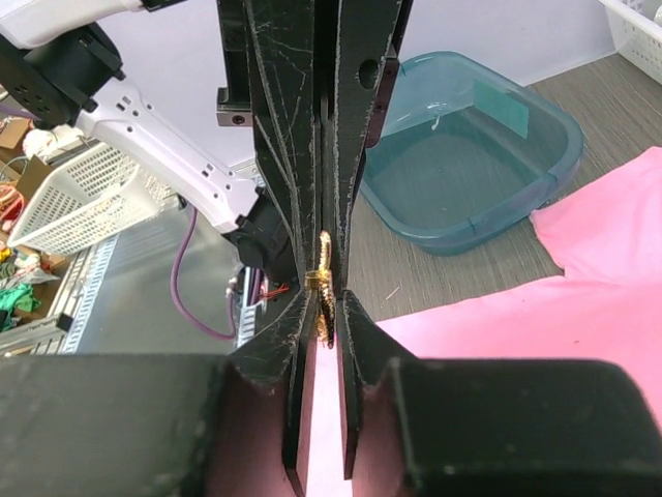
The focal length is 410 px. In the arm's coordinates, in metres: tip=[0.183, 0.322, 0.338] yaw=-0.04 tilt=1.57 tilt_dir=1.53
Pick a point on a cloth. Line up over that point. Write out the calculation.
Cloth: at (598, 311)
Going straight down, the gripper lands at: (324, 296)
Offset right in the image ~ 0.173 m
Offset up in the image ~ 0.133 m (as if seen from straight overhead; perspective puts the point's pixel below the landing spot)
Image right, in the arm's axes = (cos(yaw), sin(yaw)) = (cos(-0.04), sin(-0.04)) = (0.999, -0.040)
Image up, in the arm's axes = (-sin(yaw), cos(yaw)) = (0.040, 0.999)
Move = offset right * image right + offset up * image up = 0.173 * (0.999, -0.040) + 0.133 * (0.040, 0.999) = (0.178, 0.126) m
New position = tip + move = (0.183, 0.322) + (0.178, 0.126) = (0.361, 0.448) m
Length of the move = sqrt(0.178**2 + 0.126**2) = 0.218 m
Lined up to begin with (within 0.02 m)? 0.218 >= 0.02, so no
